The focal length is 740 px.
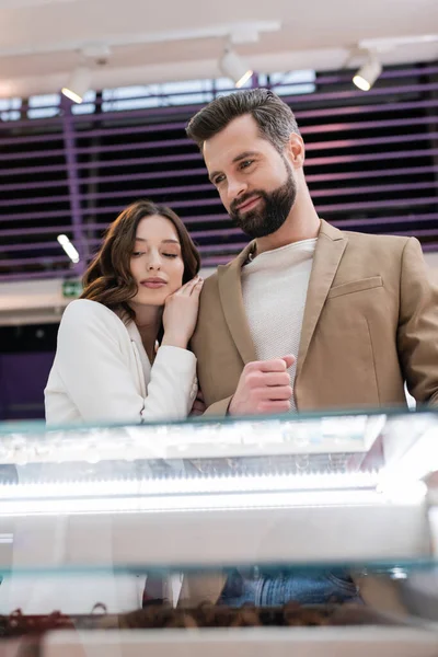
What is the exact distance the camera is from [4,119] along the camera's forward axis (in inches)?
252

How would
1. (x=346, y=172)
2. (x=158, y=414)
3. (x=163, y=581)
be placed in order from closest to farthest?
1. (x=163, y=581)
2. (x=158, y=414)
3. (x=346, y=172)

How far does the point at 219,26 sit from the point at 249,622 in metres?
4.65

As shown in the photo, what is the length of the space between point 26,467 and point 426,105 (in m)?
5.88

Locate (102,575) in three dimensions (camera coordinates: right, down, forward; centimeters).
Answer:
(-12, 26, 76)

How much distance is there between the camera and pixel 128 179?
6414 mm

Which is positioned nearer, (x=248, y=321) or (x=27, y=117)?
(x=248, y=321)

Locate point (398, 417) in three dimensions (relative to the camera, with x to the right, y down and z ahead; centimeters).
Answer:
(19, 10, 80)

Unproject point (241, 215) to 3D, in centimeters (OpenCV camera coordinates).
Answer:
(6, -30, 196)

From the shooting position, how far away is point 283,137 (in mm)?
2045

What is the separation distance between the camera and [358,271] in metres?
1.84

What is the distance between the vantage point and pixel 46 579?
0.78 m

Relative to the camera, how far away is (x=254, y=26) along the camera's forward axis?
4.90 m

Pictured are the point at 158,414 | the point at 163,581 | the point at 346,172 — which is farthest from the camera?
the point at 346,172

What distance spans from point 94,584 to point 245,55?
17.4 ft

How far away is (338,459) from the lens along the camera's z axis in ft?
2.72

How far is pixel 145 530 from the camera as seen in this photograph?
2.60ft

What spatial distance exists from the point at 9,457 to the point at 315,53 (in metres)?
5.51

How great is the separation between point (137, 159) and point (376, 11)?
2.53 m

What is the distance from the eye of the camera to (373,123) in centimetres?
619

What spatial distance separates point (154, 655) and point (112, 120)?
20.1 feet

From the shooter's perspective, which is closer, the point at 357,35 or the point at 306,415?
the point at 306,415

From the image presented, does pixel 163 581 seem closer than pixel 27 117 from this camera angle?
Yes
